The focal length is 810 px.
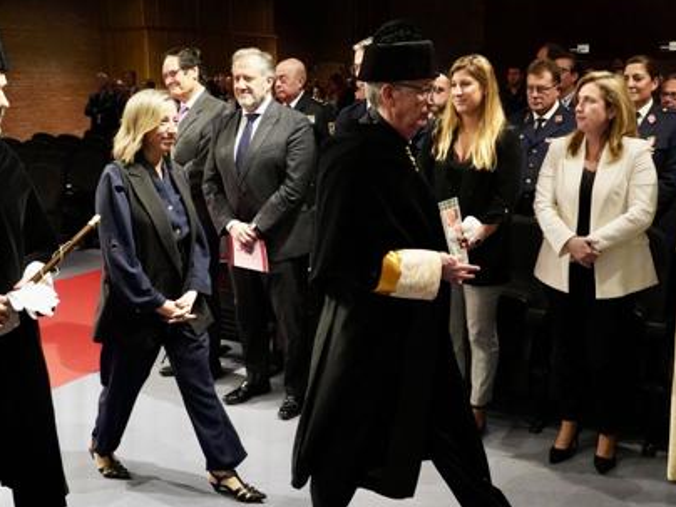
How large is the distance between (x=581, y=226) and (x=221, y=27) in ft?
42.1

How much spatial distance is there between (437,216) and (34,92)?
39.5ft

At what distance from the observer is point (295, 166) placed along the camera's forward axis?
162 inches

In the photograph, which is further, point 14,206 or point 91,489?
point 91,489

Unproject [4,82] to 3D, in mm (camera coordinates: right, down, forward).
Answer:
(-940, -481, 2298)

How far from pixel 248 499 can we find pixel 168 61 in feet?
8.76

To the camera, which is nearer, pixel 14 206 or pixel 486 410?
pixel 14 206

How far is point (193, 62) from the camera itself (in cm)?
473

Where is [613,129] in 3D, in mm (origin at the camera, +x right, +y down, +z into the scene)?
(1166, -525, 3418)

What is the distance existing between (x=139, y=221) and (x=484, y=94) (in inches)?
64.4

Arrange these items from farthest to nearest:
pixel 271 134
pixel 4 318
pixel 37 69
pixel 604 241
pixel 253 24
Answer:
pixel 253 24 → pixel 37 69 → pixel 271 134 → pixel 604 241 → pixel 4 318

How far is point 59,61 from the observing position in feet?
44.3

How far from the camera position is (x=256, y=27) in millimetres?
16131

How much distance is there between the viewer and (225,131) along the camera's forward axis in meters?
4.29

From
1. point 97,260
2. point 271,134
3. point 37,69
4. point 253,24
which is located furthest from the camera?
point 253,24

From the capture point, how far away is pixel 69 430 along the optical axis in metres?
4.08

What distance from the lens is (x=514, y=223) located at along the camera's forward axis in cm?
420

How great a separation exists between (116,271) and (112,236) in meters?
0.13

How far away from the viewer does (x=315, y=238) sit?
2574 millimetres

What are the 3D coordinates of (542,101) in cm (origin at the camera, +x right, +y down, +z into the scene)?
(121, -90, 476)

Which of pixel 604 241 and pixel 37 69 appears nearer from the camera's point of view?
pixel 604 241

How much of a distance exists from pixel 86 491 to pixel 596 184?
2508 millimetres

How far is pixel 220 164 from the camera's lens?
4.28 meters
